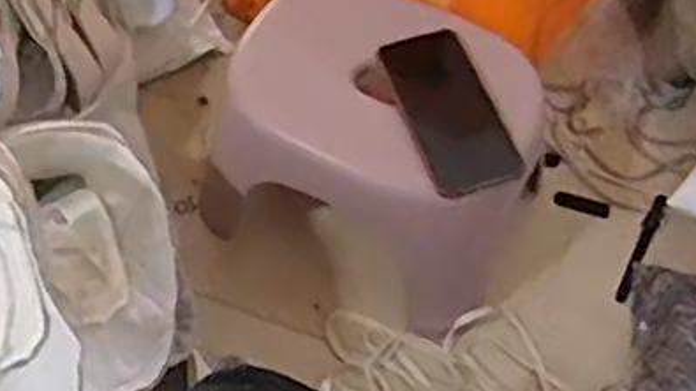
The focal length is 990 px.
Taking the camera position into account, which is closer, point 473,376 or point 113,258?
point 113,258

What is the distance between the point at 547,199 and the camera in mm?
1053

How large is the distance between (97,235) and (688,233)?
582 millimetres

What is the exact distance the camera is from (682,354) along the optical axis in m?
0.908

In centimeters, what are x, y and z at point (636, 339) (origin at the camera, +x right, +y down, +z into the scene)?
(27.2, 13.5, 94.6)

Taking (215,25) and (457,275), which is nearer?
(457,275)

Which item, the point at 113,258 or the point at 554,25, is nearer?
the point at 113,258

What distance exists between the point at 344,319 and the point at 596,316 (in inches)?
9.87

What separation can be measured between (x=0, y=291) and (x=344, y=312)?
343 mm

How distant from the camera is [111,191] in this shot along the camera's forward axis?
2.724 feet

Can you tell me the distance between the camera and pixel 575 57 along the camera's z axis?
1.110 m

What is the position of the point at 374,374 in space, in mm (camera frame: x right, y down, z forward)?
(24, 164, 911)

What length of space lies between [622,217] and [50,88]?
0.593m

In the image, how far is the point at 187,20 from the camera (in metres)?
1.093

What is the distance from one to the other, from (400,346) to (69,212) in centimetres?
32.7

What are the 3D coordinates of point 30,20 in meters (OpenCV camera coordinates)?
(-0.290, -0.161, 0.897)

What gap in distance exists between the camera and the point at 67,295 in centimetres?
76.5

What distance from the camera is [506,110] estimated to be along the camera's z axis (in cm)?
84.8

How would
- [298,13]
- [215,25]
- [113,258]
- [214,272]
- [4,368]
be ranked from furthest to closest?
[215,25] > [214,272] > [298,13] > [113,258] > [4,368]

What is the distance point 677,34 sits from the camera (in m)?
1.072

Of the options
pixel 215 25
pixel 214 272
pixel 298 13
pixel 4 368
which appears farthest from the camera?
pixel 215 25

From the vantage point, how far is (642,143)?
111.0cm

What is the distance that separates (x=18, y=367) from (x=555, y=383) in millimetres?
501
